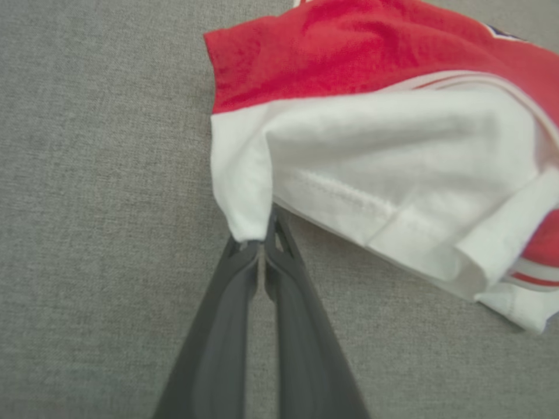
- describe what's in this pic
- A dark two-fingered gripper is at a crumpled red and white piece of fabric lying on a plain grey surface.
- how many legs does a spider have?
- A spider has eight legs.
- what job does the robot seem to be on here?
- Handling a garment or cloth, maybe folding it
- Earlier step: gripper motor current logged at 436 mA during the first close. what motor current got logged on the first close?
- It was logged at 436 mA.
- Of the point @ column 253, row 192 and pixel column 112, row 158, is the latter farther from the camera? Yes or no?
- yes
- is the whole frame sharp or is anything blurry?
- No, not all of it is sharp; the parts closest to the camera look soft.
